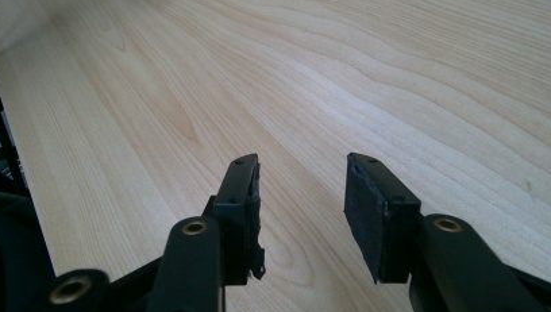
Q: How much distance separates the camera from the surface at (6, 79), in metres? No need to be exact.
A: It's about 0.30 m away.
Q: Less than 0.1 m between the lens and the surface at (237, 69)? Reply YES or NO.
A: NO.
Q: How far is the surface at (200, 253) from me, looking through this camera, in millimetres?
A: Looks like 61 mm.
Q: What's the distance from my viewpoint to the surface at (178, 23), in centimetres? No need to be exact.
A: Roughly 26 cm from the viewpoint.
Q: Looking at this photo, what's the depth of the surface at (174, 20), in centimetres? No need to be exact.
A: Roughly 27 cm.
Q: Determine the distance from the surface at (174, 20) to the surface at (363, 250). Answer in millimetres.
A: Roughly 264 mm.
